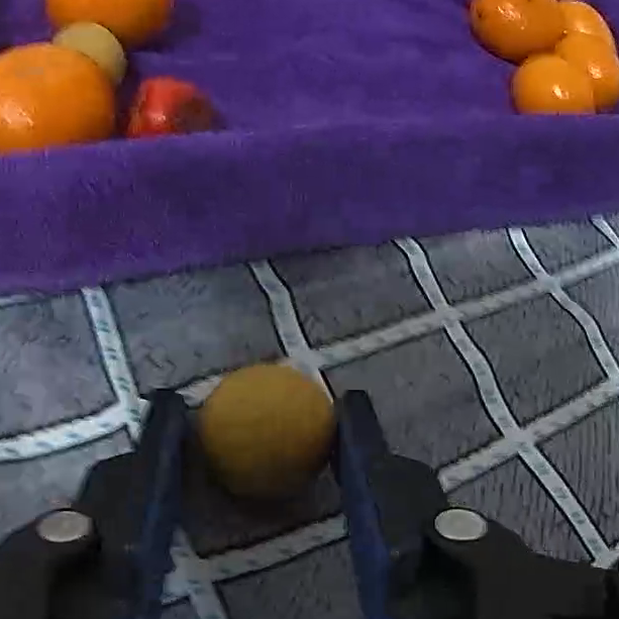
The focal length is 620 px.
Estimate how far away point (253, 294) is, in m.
0.149
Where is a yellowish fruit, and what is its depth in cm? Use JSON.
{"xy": [266, 428], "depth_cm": 10.7}
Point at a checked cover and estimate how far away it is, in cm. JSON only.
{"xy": [473, 357], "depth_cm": 15.0}
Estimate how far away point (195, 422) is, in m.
0.124
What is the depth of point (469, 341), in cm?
15.4
